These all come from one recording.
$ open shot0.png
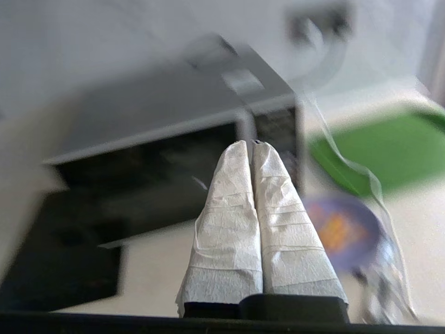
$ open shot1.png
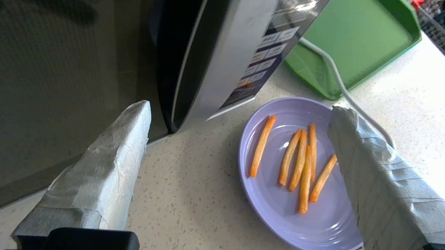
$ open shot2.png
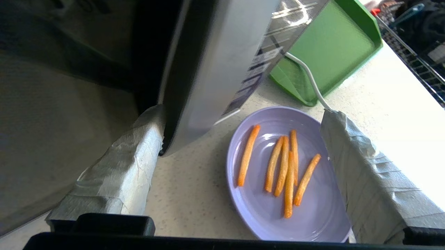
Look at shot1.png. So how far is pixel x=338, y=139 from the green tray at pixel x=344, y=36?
They're about 42.3 cm apart.
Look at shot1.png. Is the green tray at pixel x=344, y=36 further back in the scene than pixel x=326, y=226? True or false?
True
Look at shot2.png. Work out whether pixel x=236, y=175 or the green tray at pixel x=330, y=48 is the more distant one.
The green tray at pixel x=330, y=48 is the farther one.
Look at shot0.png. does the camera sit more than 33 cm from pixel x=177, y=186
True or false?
True
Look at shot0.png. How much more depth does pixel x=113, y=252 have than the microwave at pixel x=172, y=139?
Pixel x=113, y=252 sits 13.6 cm further back.
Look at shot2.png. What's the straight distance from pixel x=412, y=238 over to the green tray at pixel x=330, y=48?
They're about 45.5 cm apart.
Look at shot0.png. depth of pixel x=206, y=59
72.2 cm.
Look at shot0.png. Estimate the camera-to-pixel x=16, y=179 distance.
I'd say 98.9 cm.
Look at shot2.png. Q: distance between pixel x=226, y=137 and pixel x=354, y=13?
Somewhere around 47.1 cm.
